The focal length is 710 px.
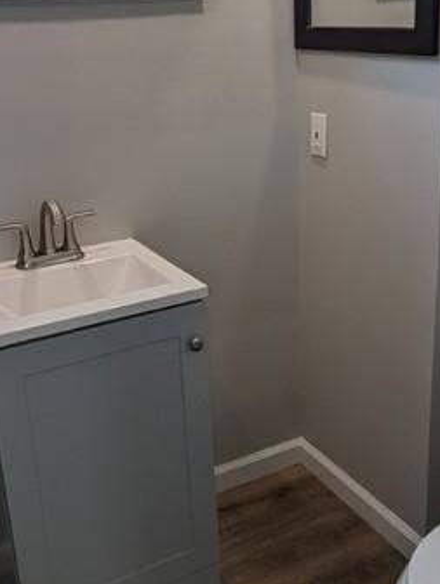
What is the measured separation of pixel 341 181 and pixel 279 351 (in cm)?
62

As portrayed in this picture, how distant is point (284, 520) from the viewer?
2.18 meters

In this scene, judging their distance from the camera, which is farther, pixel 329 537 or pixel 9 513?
pixel 329 537

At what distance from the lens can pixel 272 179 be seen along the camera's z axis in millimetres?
2106

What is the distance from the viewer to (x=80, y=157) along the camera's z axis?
180 centimetres

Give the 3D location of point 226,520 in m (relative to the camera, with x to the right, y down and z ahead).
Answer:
(0.02, 0.69, 2.20)

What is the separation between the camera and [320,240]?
211 centimetres

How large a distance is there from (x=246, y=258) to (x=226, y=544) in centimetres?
83

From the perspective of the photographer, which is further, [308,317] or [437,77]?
[308,317]

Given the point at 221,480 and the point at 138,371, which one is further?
the point at 221,480

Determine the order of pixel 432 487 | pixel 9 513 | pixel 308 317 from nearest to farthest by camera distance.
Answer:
pixel 9 513, pixel 432 487, pixel 308 317

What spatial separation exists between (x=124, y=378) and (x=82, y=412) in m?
0.11

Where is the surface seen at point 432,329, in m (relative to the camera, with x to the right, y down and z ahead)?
(0.52, 0.09, 1.74)

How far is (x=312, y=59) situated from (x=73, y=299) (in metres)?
0.93

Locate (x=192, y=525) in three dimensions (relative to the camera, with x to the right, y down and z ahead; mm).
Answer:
(-64, 550, 1729)

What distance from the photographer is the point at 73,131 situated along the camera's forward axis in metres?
1.78

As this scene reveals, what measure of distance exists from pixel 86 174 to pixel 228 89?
1.55 ft

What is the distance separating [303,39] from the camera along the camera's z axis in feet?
6.39

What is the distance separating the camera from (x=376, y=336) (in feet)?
6.38

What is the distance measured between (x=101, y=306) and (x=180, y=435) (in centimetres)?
37

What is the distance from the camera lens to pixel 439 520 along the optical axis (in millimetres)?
1928

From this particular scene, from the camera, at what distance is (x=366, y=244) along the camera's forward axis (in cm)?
191

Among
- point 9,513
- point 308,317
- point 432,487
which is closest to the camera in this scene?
point 9,513
